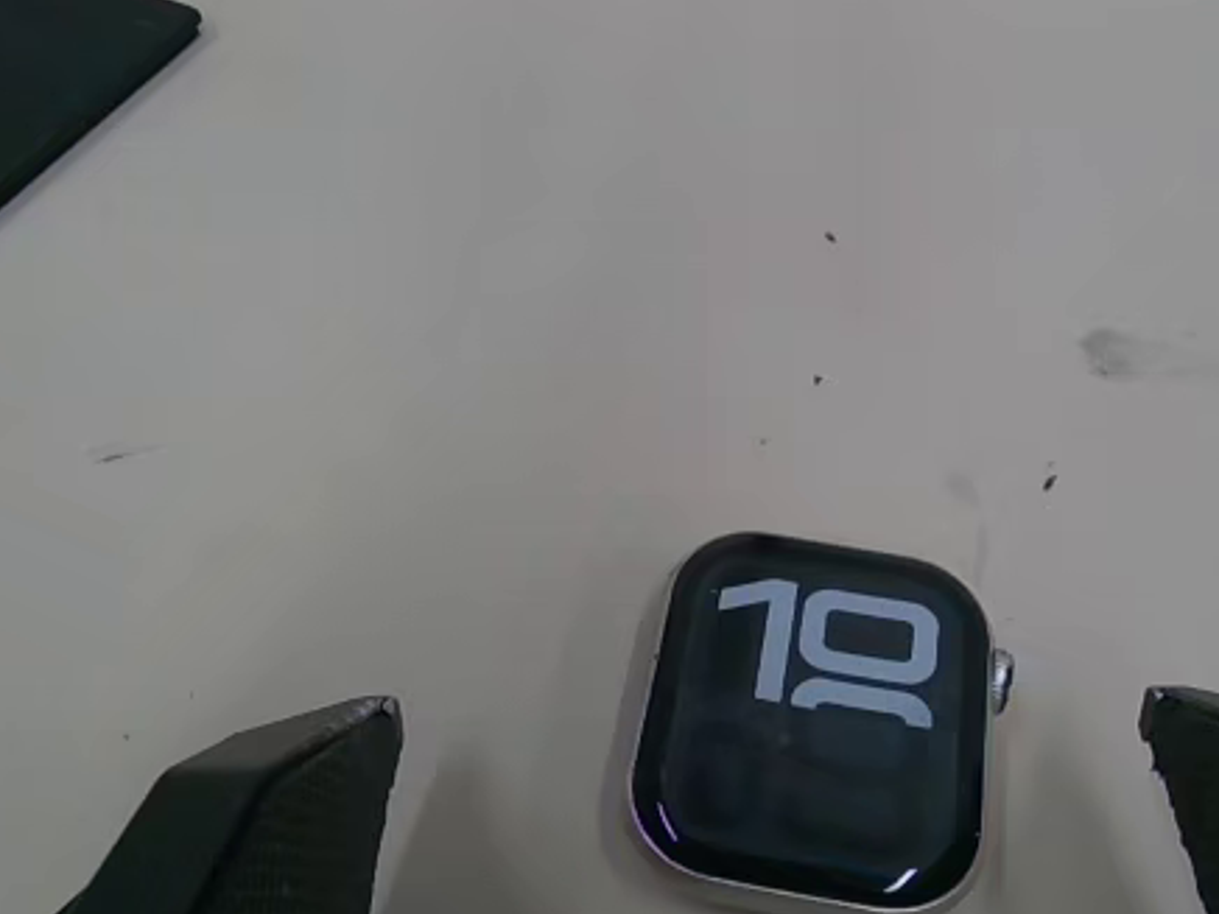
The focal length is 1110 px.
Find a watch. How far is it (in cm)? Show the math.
Location: (831, 683)
Edge pixels: (648, 702), (987, 759)
Apparent size = √((987 - 648)² + (759 - 702)²) = 344 px
Physical size ≈ 3.5 cm
Depth = focal length × physical size / apparent size = 1110 × 3.5 / 344 = 11.3 cm
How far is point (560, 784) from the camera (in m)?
0.115
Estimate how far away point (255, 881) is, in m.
0.069
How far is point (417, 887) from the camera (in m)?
0.109
